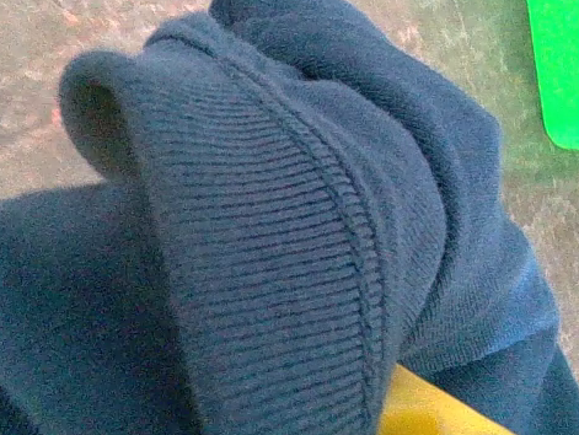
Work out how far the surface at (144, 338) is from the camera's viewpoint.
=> It's roughly 2.5 inches from the lens.
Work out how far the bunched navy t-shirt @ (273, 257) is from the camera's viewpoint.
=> It's roughly 2.3 inches from the lens.
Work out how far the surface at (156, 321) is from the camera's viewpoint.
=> It's roughly 2.4 inches from the lens.
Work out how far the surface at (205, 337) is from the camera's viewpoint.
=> It's roughly 2.1 inches from the lens.
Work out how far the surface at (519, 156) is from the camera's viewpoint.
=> It's roughly 19.7 inches from the lens.
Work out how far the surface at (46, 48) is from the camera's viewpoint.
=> It's roughly 12.3 inches from the lens.
